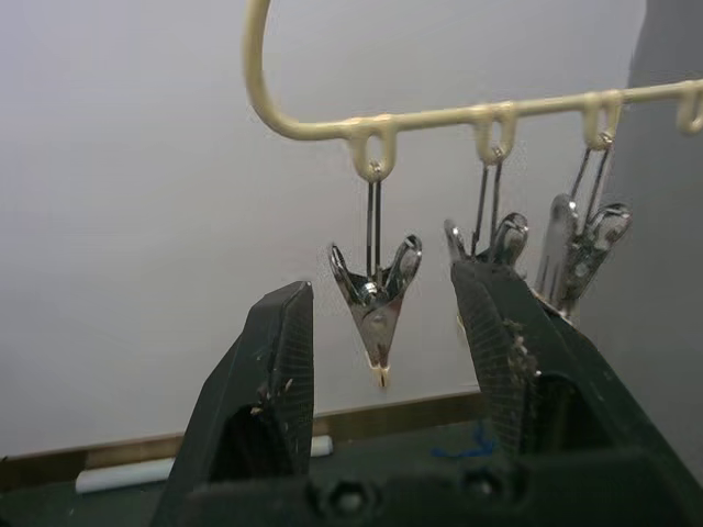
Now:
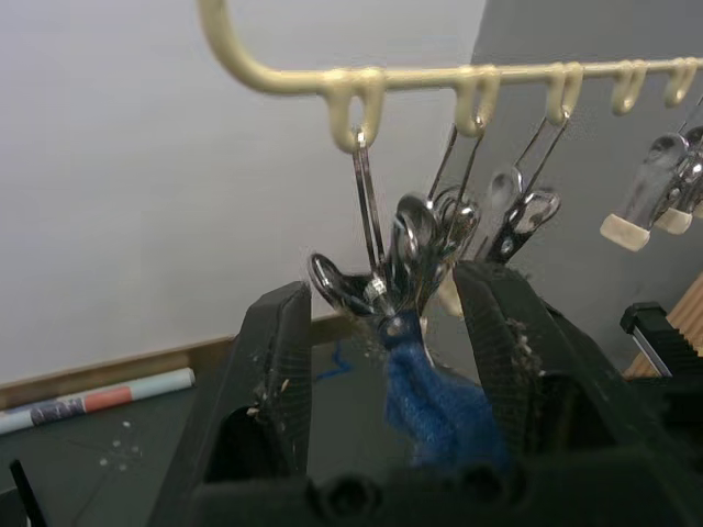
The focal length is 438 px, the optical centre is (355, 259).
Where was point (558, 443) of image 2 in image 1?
on the gripper
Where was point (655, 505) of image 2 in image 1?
on the gripper
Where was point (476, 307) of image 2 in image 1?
on the gripper
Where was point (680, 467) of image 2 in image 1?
on the gripper
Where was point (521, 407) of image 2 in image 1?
on the gripper
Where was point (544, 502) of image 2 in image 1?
on the gripper
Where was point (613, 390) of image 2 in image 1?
on the gripper
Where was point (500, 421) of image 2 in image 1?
on the gripper
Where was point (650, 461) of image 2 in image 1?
on the gripper
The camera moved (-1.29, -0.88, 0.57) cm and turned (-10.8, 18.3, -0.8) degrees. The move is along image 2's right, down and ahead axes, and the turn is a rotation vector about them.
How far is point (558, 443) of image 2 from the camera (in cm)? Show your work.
Match in image 1: it moves with the camera, so can't triangulate
Depth by eye ≈ 6.8 cm
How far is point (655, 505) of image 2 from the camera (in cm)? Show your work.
Match in image 1: it moves with the camera, so can't triangulate
Depth by eye ≈ 4.8 cm
